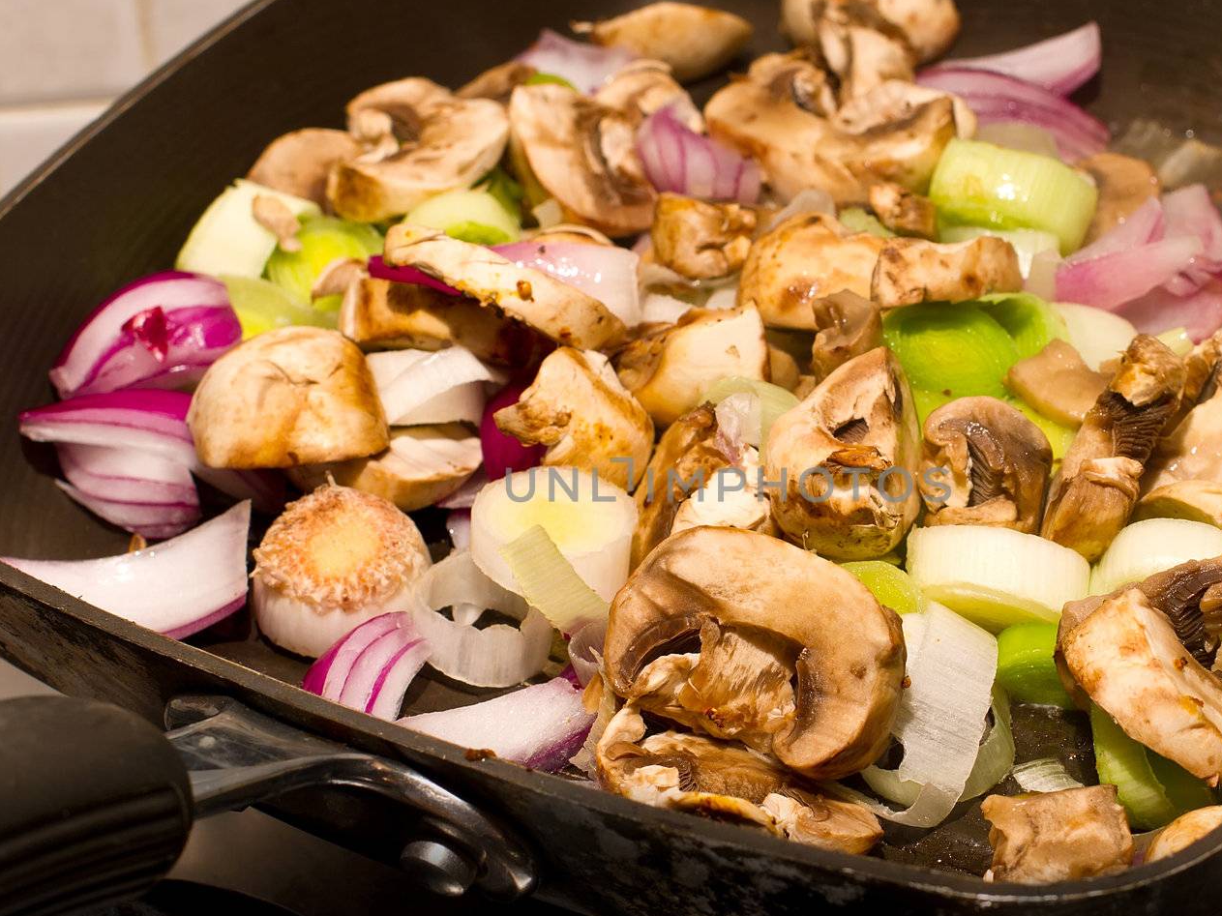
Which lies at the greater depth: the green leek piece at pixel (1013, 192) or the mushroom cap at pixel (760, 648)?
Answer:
the green leek piece
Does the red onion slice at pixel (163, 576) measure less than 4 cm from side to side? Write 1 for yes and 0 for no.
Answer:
1
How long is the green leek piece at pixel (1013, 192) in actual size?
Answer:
3.3 cm
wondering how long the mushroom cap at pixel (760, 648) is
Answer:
4.5 cm
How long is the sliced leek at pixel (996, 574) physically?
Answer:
3.0 cm
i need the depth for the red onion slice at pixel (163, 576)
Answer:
34.4 cm
